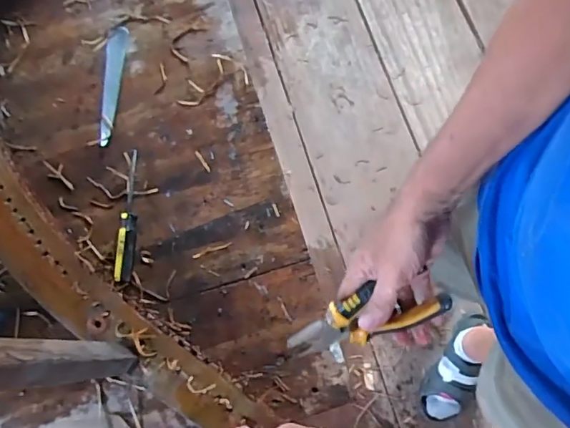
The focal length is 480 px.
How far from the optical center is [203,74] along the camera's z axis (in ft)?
2.15

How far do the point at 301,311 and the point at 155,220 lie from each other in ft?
0.71

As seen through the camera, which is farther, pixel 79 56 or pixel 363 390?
pixel 363 390

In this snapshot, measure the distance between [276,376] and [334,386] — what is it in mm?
66

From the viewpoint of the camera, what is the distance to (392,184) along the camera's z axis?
1.33m

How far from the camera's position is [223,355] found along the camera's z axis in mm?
558

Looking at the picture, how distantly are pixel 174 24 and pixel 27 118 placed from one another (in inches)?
9.52

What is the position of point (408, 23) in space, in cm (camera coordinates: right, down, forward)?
(37.2, -57.3, 144.8)

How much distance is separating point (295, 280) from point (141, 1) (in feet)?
1.52

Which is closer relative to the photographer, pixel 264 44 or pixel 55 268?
pixel 55 268

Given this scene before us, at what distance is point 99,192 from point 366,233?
0.83 meters

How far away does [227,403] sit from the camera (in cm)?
50.1

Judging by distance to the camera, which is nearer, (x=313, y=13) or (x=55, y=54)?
(x=55, y=54)

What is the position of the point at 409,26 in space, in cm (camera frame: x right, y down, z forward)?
(37.3, -56.1, 144.3)

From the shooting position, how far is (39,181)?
2.064 feet

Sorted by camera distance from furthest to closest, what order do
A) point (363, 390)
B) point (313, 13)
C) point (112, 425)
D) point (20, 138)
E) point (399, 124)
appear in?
1. point (313, 13)
2. point (399, 124)
3. point (363, 390)
4. point (20, 138)
5. point (112, 425)

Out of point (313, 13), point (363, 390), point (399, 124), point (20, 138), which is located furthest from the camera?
point (313, 13)

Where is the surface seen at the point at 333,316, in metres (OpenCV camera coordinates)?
(0.048, 0.101, 0.475)

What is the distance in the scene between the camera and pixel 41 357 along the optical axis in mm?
346

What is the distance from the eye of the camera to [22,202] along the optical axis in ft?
1.91

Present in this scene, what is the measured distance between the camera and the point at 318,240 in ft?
4.29

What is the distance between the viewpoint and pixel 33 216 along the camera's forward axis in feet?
1.88

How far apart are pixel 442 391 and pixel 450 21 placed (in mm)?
1046
